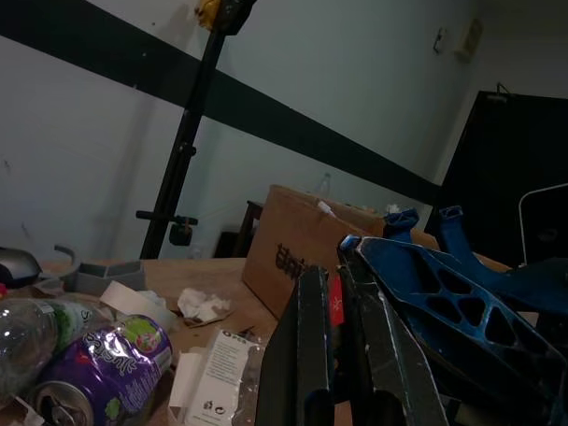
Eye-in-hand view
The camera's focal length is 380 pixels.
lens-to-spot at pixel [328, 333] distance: 8 centimeters
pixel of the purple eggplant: Not in frame
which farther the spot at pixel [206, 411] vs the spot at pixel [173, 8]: The spot at pixel [173, 8]
